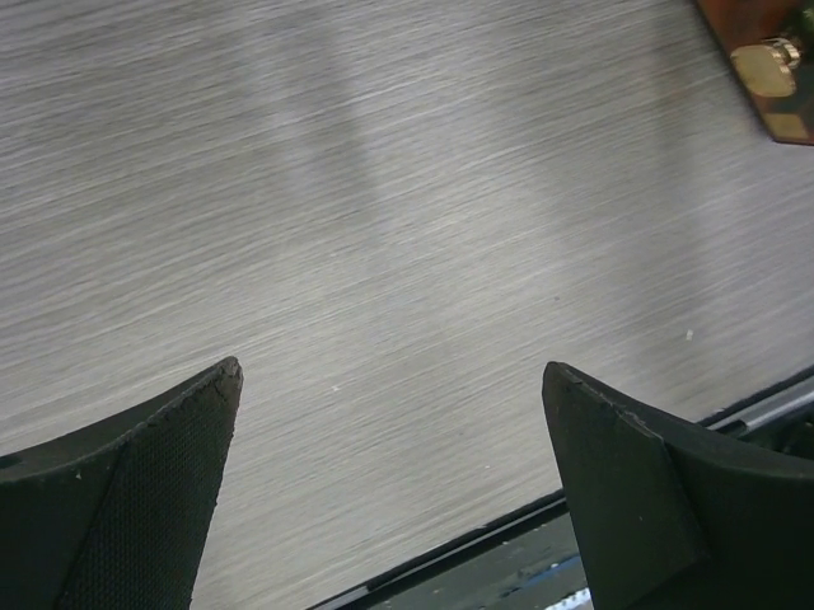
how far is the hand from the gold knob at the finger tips 30.3 cm
